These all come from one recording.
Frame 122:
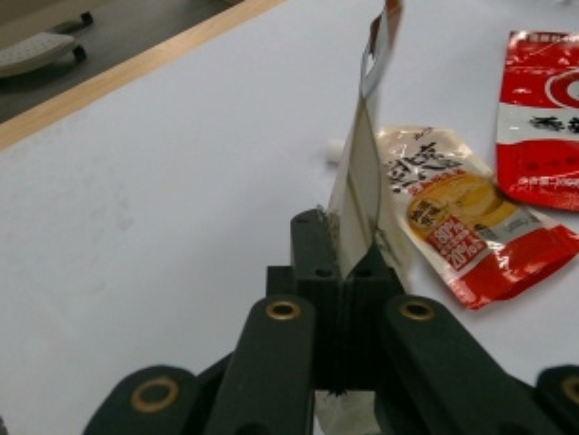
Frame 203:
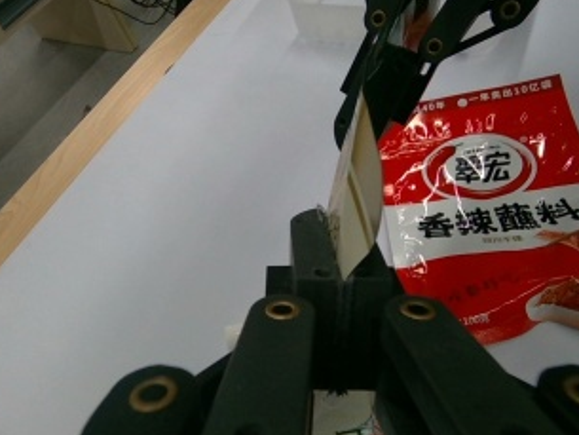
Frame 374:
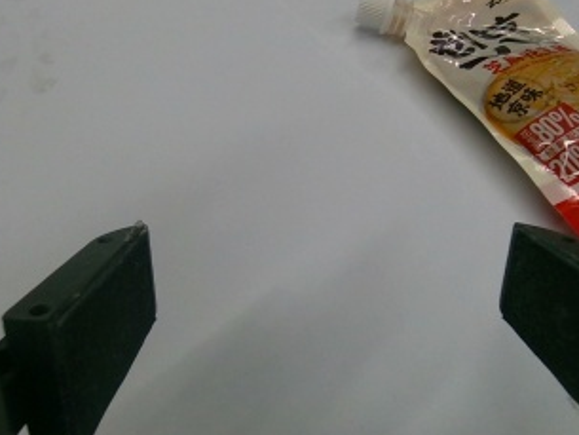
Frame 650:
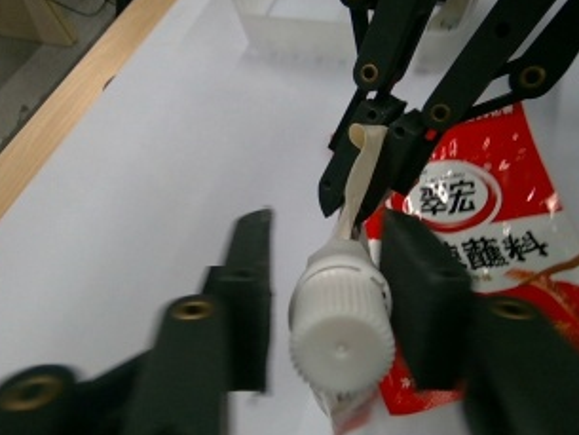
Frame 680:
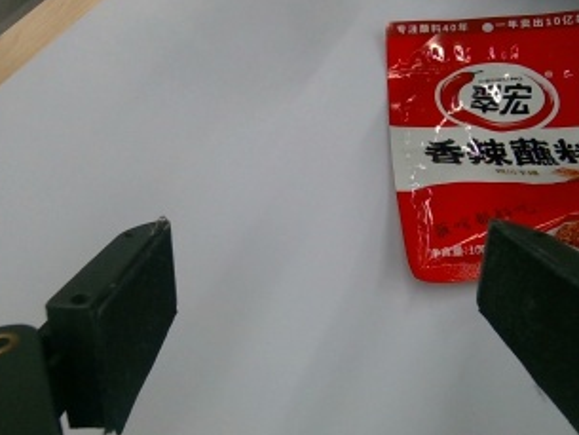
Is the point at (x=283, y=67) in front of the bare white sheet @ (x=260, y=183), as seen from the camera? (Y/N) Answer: N
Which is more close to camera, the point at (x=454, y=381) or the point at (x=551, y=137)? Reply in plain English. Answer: The point at (x=454, y=381) is nearer the lens.
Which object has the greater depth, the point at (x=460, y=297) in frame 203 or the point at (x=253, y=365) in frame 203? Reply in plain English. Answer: I think the point at (x=460, y=297) in frame 203.
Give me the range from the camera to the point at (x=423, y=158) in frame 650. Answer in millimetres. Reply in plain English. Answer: About 129 millimeters.
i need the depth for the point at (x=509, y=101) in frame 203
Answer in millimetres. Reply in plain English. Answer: 352 millimeters or so.
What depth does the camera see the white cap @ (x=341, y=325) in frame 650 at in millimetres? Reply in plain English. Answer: Looks like 74 millimeters.
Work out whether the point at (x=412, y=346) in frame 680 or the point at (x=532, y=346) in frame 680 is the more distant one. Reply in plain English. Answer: My answer is the point at (x=412, y=346) in frame 680.
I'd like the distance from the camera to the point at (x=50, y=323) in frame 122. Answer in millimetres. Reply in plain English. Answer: The camera is 270 millimeters from the point at (x=50, y=323) in frame 122.
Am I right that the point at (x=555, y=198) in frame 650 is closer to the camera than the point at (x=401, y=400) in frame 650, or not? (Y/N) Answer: N
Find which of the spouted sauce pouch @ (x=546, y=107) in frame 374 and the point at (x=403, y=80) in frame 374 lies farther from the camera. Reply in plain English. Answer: The point at (x=403, y=80) in frame 374 is the more distant one.
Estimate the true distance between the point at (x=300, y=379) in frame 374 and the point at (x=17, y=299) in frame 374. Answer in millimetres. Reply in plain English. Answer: Approximately 103 millimeters.
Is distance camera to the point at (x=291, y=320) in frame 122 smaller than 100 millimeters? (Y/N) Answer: Y
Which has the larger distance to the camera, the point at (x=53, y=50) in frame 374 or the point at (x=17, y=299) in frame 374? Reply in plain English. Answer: That's the point at (x=53, y=50) in frame 374.
